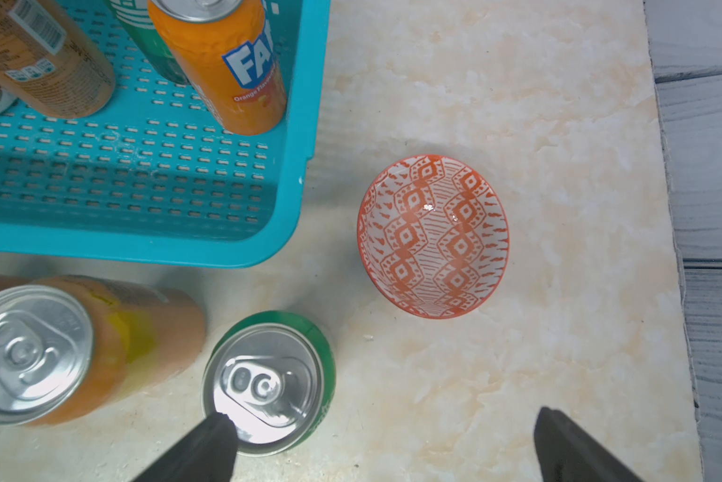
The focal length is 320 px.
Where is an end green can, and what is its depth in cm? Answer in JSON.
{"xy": [269, 378], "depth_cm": 14.8}
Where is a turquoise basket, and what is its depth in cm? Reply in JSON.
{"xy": [135, 184], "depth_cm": 25.8}
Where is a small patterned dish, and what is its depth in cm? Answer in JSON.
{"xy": [432, 235], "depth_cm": 27.8}
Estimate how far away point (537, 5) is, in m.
0.357
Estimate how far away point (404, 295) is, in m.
0.245
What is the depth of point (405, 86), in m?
0.313
